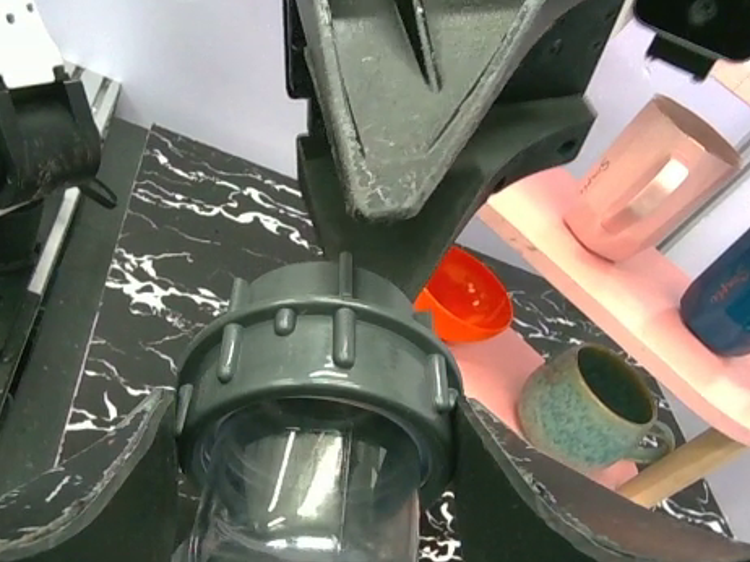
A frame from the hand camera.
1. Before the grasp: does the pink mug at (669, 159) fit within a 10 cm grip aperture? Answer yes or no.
Yes
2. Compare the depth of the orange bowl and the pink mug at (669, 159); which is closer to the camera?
pink mug
